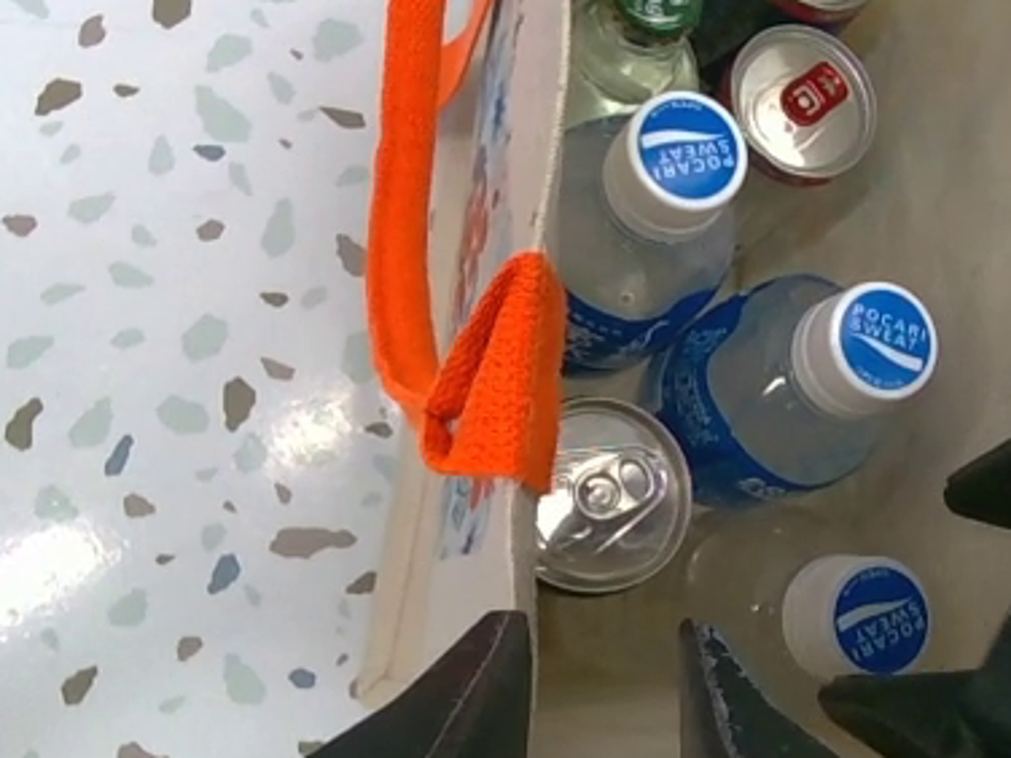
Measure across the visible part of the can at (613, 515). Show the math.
Physical size: about 5.3 cm
Endpoints: (613, 401), (613, 592)
Size in the image = 592 - 401 = 191 px
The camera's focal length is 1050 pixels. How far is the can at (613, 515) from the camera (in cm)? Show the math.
Distance = focal length * physical size / size in the image = 1050 * 5.3 / 191 = 29.1 cm
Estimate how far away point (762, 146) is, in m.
0.336
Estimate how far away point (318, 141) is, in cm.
42.2
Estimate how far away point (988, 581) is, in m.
0.290
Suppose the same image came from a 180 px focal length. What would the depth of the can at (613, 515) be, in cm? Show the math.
Distance = focal length * physical size / size in the image = 180 * 5.3 / 191 = 5.0 cm
